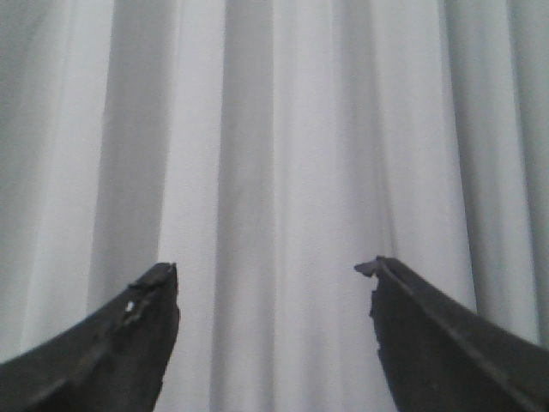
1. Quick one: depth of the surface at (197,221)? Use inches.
24.7
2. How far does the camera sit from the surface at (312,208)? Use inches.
25.0
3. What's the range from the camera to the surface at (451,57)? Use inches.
27.2
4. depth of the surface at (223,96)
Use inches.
25.4
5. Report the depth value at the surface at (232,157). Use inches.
25.5
